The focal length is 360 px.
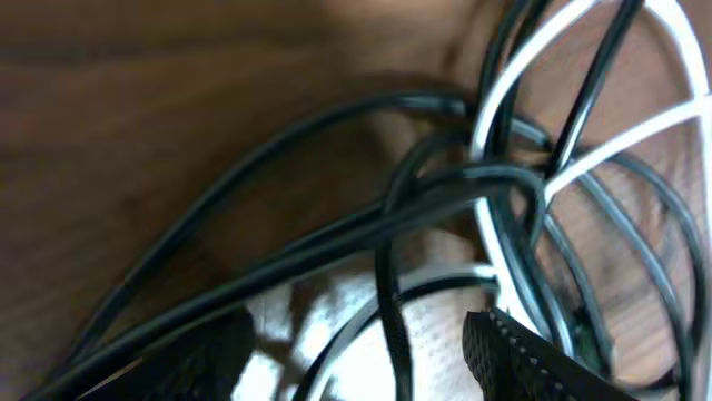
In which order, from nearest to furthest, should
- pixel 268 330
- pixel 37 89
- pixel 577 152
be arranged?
pixel 37 89 → pixel 268 330 → pixel 577 152

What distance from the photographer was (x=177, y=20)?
3.24 inches

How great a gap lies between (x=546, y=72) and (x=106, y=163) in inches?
5.04

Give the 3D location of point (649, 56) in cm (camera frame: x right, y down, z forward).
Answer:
(10.4, -5.2, 12.9)

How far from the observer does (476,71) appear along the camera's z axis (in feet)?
0.35

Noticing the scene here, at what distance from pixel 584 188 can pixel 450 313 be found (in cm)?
6.6

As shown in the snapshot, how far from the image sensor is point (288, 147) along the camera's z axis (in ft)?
0.31

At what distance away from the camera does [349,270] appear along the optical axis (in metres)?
0.11

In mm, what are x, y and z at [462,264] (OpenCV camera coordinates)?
(34, 21, 118)

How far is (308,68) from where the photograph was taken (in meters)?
0.09

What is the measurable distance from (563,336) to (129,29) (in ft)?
0.46

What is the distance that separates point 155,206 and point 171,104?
0.99 inches

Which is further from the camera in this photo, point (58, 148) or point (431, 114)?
point (431, 114)

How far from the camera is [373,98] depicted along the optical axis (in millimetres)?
100

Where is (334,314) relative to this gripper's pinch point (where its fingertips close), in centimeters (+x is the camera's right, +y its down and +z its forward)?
(-0.6, 0.0, 1.3)

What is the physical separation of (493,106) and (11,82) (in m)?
0.12

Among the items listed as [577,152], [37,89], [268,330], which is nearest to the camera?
[37,89]

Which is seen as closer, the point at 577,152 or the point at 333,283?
the point at 333,283

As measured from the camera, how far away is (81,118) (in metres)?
0.08

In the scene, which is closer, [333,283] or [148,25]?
[148,25]

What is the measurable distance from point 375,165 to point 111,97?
66 mm

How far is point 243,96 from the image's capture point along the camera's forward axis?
0.294 feet

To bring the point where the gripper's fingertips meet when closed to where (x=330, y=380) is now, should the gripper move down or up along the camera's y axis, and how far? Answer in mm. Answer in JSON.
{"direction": "down", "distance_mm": 22}

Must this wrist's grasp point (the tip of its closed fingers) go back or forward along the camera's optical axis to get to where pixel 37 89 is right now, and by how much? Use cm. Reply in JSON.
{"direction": "back", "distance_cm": 1.9}

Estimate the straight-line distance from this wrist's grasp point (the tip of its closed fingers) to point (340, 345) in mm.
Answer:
17

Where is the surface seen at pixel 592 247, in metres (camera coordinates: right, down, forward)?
(0.089, 0.018, 0.137)

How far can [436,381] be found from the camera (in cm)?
12.4
